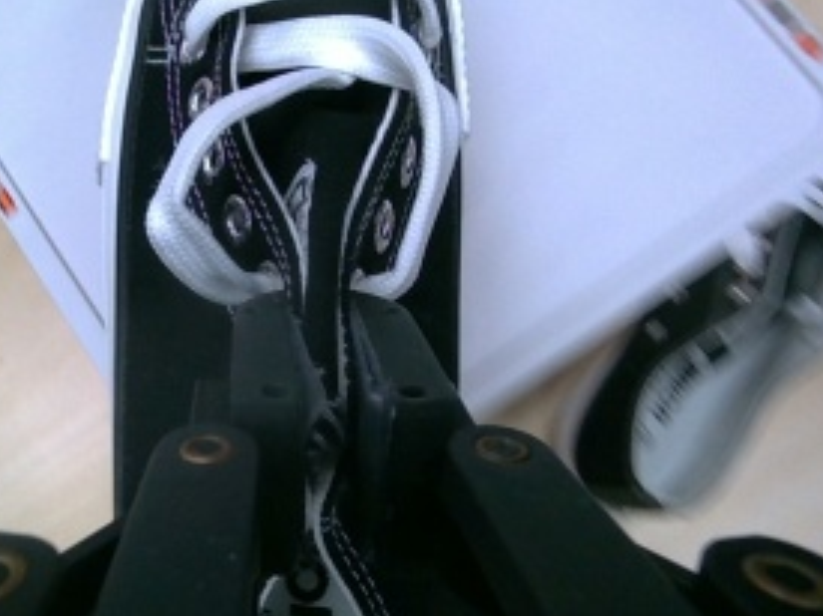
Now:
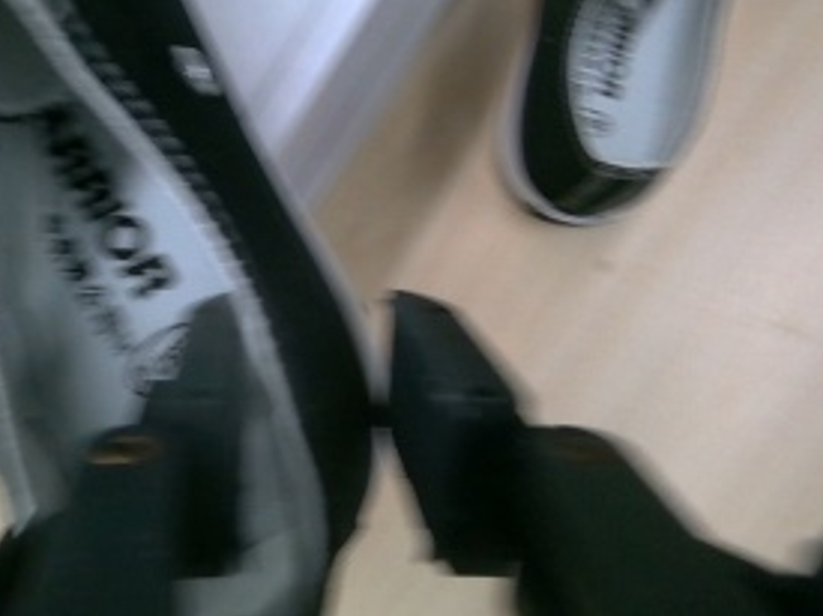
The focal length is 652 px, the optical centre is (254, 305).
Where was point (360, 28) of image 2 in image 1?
[533, 374]
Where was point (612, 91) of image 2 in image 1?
[662, 417]
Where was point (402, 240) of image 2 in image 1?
hidden
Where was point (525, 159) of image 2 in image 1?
[578, 439]
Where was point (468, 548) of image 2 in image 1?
on the gripper
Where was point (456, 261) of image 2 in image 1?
hidden
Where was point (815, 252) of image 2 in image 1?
hidden
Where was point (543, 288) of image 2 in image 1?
hidden
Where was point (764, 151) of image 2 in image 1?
[762, 508]
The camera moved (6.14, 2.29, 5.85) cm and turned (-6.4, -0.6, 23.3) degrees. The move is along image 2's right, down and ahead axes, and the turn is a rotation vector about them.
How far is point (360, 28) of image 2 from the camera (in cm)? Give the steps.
Same point in image 1: (533, 374)
Lens distortion: small
With the camera's turn undone = (533, 374) rotated by (6.4, 0.6, -23.3) degrees = (532, 185)
Parallax in x = 532 − 360 = 172 px
Pixels from centre = 532 − 254 = 278 px
Depth = (focal length × move right − pixels from centre × move ahead) / parallax = (652 × 6.14 − 278 × 5.85) / 172 = (4003.28 − 1626.3) / 172 = 2376.98 / 172 = 13.8 cm
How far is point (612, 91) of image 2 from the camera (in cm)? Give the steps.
Same point in image 1: (662, 417)
Lens distortion: small
With the camera's turn undone = (662, 417) rotated by (6.4, 0.6, -23.3) degrees = (668, 173)
Parallax in y = 173 − 91 = 82 px
Pixels from centre = 173 − 305 = -132 px
Depth = (focal length × move down − pixels from centre × move ahead) / parallax = (652 × 2.29 − (-132) × 5.85) / 82 = (1493.08 − (-772.2)) / 82 = 2265.28 / 82 = 27.6 cm
